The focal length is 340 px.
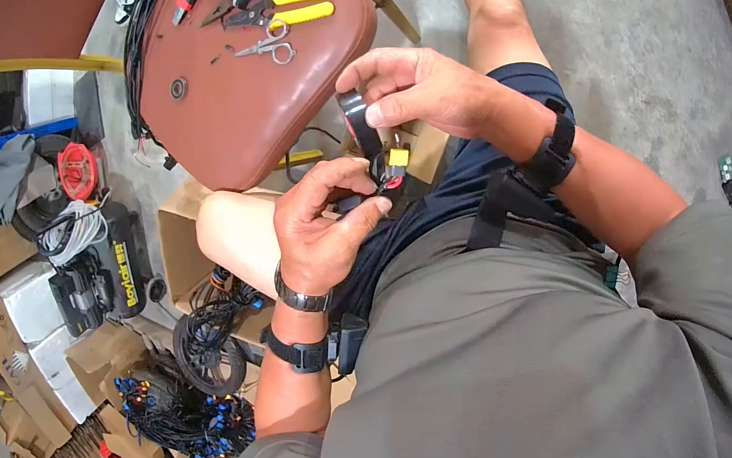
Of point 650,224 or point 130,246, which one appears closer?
point 650,224

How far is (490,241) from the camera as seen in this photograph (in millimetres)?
327

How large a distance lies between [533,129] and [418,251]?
185 mm

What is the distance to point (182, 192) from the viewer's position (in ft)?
2.576

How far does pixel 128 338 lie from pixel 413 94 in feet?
5.823

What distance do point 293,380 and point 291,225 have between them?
173mm

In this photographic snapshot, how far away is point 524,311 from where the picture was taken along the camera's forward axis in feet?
0.685

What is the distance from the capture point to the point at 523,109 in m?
0.250

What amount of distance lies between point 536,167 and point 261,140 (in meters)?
0.346

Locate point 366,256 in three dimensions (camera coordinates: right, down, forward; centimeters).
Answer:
(0.0, 3.9, 47.7)

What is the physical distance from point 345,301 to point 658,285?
38.0 cm

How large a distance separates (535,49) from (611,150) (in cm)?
27.7

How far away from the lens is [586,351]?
151mm

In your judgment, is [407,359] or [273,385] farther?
[273,385]

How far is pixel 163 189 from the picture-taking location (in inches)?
44.12

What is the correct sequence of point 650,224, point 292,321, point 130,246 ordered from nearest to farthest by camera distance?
1. point 650,224
2. point 292,321
3. point 130,246

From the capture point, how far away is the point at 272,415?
32.6 centimetres

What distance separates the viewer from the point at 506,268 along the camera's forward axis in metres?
0.271

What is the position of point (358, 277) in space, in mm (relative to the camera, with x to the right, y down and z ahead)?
(-10, 68, 466)

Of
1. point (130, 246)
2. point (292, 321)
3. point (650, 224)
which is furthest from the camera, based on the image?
point (130, 246)

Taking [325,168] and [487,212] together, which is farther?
[487,212]

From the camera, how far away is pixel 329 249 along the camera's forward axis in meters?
0.276

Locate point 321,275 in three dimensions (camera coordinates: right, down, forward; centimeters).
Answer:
(-3.8, 4.0, 28.8)
